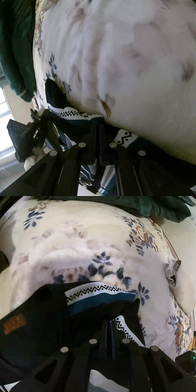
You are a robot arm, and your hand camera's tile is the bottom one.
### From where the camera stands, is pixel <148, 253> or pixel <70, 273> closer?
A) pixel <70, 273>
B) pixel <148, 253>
A

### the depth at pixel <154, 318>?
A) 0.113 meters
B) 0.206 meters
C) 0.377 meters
B

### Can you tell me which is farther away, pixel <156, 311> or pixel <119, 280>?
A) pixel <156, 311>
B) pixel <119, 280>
A

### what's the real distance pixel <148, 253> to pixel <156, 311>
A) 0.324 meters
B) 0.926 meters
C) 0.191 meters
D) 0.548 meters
C

